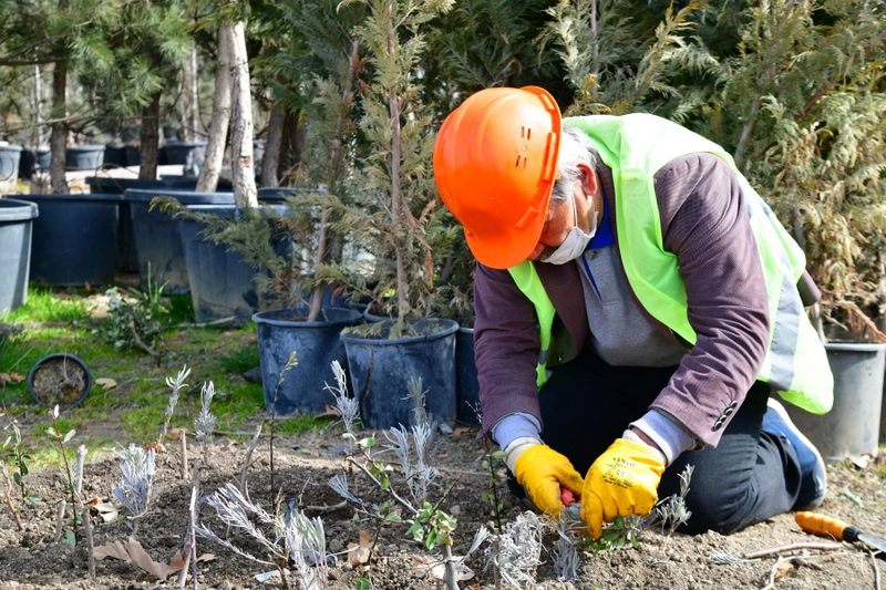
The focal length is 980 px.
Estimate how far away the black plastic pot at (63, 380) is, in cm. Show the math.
Opposite edges: (26, 381), (92, 381)
Real size ≈ 30.4 cm
Apparent size = 92 − 26 = 66 px
Depth = focal length × real size / apparent size = 980 × 30.4 / 66 = 451.4 cm
